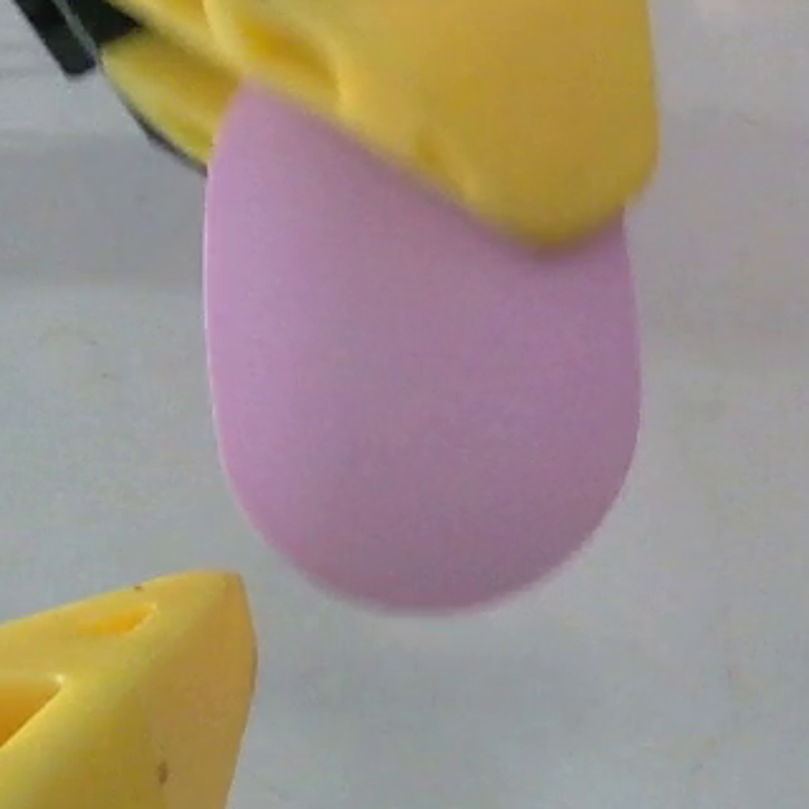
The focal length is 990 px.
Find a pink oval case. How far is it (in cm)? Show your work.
Pixel: (428, 380)
Edges: (206, 307), (627, 464)
Apparent size = sqrt((627 - 206)**2 + (464 - 307)**2) = 449 px
Real size ~ 4.1 cm
Distance from the camera = focal length * real size / apparent size = 990 * 4.1 / 449 = 9.0 cm
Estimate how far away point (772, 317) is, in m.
0.351
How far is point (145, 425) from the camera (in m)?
0.312
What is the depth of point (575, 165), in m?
0.089
